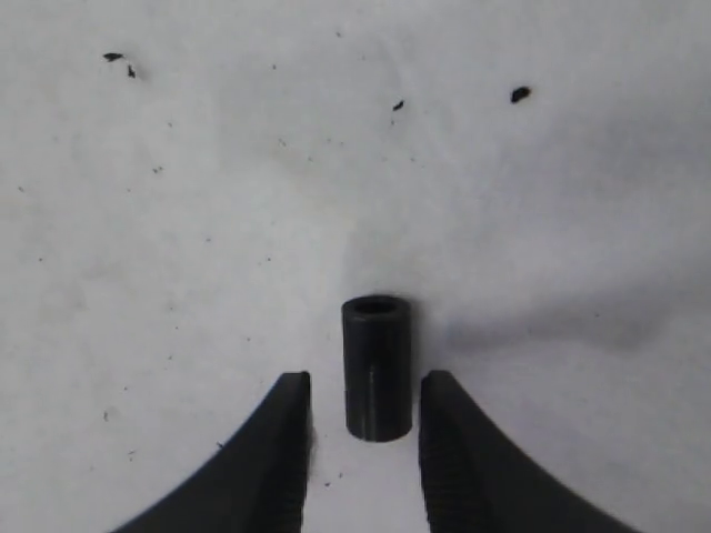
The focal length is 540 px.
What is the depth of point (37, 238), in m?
0.172
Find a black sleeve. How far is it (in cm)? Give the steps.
Pixel: (377, 368)
Endpoints: (377, 295), (377, 442)
Size in pixels = 442 - 295 = 147 px
Actual size ≈ 3.7 cm
Depth = focal length × actual size / size in pixels = 540 × 3.7 / 147 = 13.6 cm
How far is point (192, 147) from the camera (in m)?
0.149
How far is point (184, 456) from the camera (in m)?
0.178
